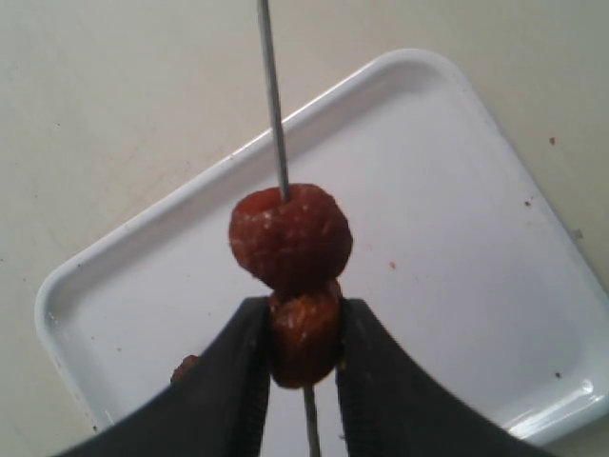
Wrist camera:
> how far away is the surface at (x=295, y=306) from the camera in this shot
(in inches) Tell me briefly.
The surface at (x=295, y=306) has a depth from the camera of 4.2 inches.
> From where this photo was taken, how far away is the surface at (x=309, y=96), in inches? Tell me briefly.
From the viewpoint of this photo, the surface at (x=309, y=96) is 9.5 inches away.
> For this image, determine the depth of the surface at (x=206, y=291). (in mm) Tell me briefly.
From the viewpoint of this photo, the surface at (x=206, y=291) is 252 millimeters away.
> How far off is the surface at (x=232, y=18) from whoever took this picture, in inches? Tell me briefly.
Seen from the camera, the surface at (x=232, y=18) lies at a depth of 9.7 inches.
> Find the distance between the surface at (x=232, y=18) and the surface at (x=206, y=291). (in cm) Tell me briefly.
The real-world distance between the surface at (x=232, y=18) and the surface at (x=206, y=291) is approximately 14.5 centimeters.
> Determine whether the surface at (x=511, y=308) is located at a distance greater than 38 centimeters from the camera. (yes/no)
No.
